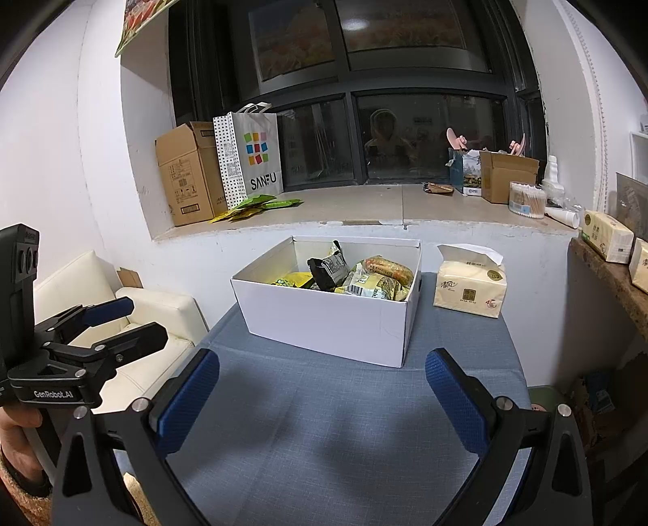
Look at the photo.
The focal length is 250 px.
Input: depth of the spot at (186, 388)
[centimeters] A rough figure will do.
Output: 8
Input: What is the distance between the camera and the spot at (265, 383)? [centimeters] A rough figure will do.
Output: 35
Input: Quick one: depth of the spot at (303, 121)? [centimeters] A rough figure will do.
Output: 98
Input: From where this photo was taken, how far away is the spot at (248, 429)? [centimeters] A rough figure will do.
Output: 28
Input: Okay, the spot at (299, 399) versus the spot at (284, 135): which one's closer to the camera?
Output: spot at (299, 399)
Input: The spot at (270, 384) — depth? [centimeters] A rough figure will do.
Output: 35
